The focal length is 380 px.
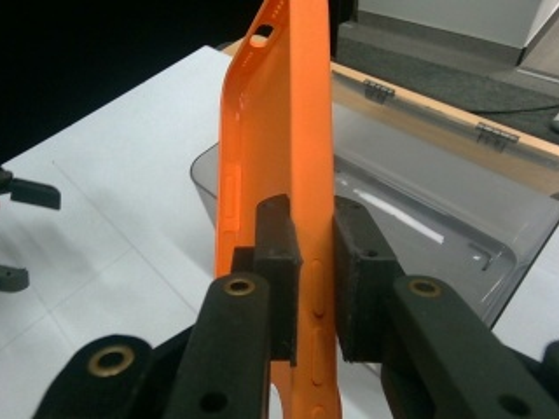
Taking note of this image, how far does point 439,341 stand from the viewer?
5.6 centimetres

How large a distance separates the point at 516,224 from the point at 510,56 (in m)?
1.494

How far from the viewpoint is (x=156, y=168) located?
1.466 ft

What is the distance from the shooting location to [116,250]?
378 millimetres

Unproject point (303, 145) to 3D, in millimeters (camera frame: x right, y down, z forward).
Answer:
(6, -16, 97)

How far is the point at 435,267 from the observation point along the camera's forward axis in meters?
0.326

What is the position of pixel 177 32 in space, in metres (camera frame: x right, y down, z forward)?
(-0.315, -0.547, 1.160)

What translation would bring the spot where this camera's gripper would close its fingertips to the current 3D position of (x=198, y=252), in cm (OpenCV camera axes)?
(-8.6, 3.5, 25.4)

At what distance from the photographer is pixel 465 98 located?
1.473m

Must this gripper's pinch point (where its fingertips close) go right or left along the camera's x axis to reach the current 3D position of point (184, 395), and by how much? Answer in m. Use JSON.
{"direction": "left", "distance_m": 0.019}

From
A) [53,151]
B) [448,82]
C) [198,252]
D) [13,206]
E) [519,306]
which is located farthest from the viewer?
[448,82]

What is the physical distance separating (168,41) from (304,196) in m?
1.218

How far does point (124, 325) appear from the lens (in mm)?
327

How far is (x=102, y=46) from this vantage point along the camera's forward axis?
982mm

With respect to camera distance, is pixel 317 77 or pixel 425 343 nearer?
pixel 425 343

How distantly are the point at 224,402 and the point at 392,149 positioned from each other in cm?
40.6

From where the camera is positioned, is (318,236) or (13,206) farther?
(13,206)

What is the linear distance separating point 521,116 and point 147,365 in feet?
5.370

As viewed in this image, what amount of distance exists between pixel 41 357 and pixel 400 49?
1801mm

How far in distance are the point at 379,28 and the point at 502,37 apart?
543mm

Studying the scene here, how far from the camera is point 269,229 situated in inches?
3.42

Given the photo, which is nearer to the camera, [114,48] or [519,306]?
[519,306]

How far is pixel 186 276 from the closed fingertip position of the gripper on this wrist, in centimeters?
26.2

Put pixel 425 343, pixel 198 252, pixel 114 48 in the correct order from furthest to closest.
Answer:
pixel 114 48, pixel 198 252, pixel 425 343

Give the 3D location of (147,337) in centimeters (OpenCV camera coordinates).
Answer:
(-11.1, 10.8, 31.8)

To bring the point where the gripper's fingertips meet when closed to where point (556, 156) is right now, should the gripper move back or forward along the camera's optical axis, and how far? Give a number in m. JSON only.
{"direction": "forward", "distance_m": 0.155}

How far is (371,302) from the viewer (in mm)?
75
